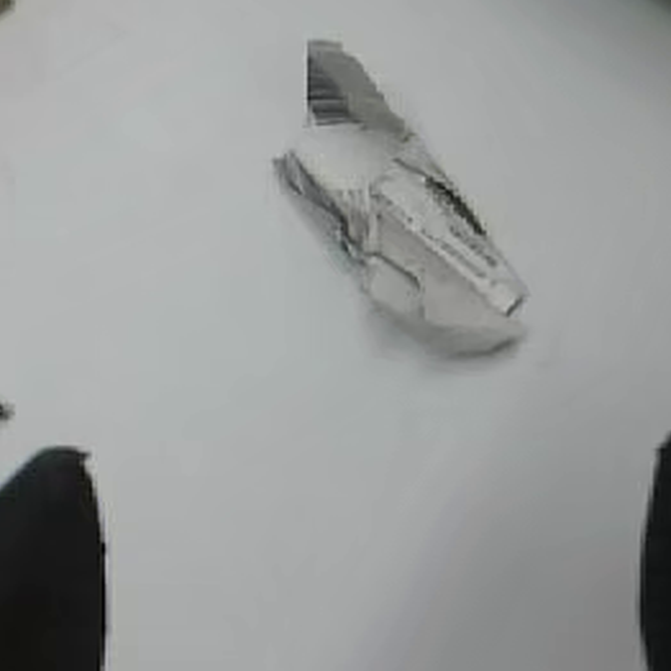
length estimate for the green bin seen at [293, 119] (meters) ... not in frame
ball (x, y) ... not found
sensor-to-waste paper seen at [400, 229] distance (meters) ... 0.34
